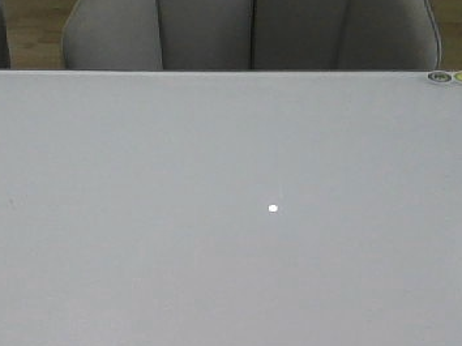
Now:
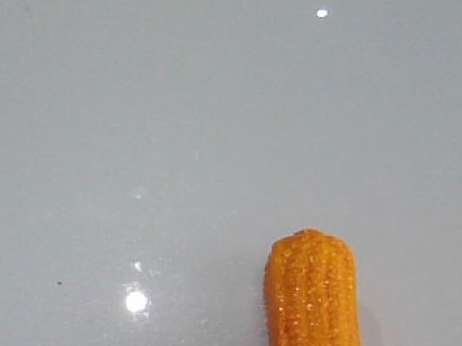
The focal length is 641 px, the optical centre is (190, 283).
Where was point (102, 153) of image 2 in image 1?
[62, 342]
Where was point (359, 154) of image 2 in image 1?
out of view
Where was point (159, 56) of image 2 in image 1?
[126, 261]
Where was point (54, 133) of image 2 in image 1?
[18, 318]
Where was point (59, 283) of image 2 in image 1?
out of view
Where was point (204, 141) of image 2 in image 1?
[158, 342]
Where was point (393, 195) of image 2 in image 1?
out of view
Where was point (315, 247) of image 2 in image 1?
out of view
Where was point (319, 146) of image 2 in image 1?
out of view
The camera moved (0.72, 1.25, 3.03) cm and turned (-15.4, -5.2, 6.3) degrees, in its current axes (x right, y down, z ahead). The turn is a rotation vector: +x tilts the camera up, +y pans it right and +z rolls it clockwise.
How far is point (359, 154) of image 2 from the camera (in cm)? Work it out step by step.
Match in image 1: out of view, so can't triangulate
Estimated depth ≈ 39.8 cm
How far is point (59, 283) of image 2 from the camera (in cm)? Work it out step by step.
Match in image 1: out of view, so can't triangulate
Estimated depth ≈ 38.2 cm
